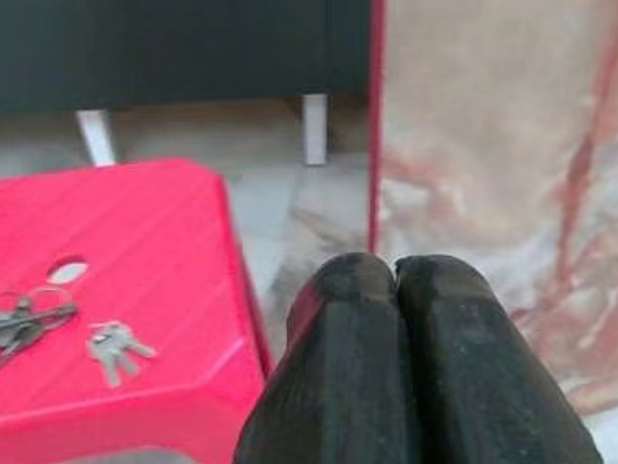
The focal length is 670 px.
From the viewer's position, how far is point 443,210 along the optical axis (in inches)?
16.09

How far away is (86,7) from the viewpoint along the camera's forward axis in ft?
3.119

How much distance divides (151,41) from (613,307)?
749mm

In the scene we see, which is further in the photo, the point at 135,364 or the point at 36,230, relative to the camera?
the point at 36,230

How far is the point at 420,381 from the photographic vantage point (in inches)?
2.66

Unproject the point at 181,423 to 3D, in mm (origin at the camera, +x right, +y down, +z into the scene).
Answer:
(-88, 133, 466)

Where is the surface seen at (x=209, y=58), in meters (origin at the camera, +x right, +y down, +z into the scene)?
(-0.149, -0.261, 1.020)

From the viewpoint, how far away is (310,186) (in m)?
1.267

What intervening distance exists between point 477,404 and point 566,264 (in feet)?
1.466

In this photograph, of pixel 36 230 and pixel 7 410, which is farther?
pixel 36 230

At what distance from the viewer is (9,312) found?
1.621 feet

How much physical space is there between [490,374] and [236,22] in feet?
3.221

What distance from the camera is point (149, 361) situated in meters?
0.461

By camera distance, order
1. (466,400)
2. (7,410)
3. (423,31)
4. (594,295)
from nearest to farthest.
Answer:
(466,400) → (423,31) → (7,410) → (594,295)

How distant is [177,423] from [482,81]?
11.92 inches

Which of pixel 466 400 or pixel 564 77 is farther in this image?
pixel 564 77

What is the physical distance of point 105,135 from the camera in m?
1.217

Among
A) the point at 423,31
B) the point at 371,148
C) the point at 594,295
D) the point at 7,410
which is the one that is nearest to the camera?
the point at 423,31

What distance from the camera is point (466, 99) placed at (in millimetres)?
358

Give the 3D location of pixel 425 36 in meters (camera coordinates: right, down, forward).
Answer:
(0.058, -0.096, 0.328)

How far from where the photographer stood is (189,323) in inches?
19.08

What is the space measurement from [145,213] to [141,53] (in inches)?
20.01

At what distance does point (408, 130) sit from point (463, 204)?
0.237 ft
